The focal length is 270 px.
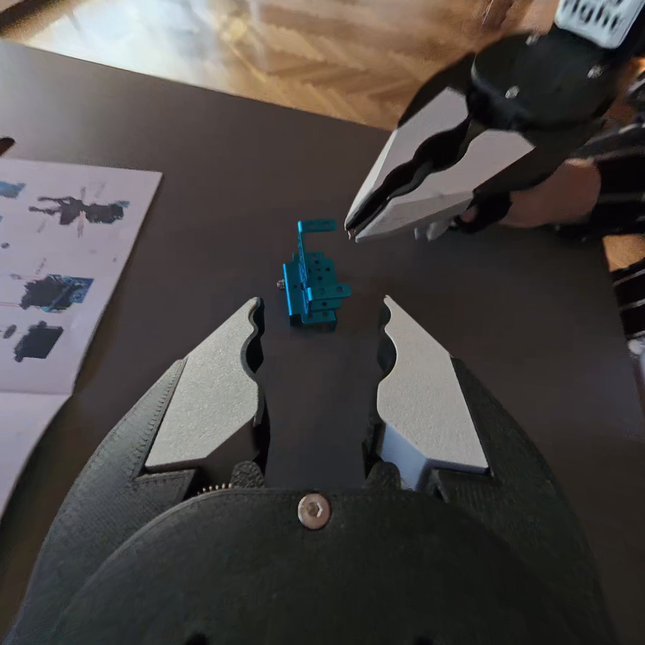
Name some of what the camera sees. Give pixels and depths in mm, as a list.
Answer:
- dark counter (216, 146): 282 mm
- blue perforated metal bracket assembly (312, 291): 154 mm
- open instruction booklet (66, 265): 212 mm

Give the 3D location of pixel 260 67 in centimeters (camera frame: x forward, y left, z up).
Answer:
(228.3, 52.6, 215.0)

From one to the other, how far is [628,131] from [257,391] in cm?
38.4

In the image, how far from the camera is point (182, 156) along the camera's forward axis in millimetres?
272

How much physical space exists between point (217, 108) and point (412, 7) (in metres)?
4.34

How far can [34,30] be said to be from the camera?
224.7 cm

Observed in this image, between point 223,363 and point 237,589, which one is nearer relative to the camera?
point 237,589

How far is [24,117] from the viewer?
279 millimetres

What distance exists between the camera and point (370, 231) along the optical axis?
15.2 centimetres

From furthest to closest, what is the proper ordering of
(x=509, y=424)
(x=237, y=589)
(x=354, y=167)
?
(x=354, y=167) → (x=509, y=424) → (x=237, y=589)

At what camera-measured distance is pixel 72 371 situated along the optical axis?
0.587ft

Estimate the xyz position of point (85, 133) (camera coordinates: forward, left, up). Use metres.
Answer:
(0.275, 0.242, 0.193)

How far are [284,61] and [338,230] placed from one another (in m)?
3.04

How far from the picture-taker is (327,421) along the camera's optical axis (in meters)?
0.18

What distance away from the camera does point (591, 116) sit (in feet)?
0.46

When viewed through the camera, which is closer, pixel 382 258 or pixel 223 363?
pixel 223 363

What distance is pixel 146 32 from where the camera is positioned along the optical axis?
2375 mm

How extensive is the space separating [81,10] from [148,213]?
13.232 feet
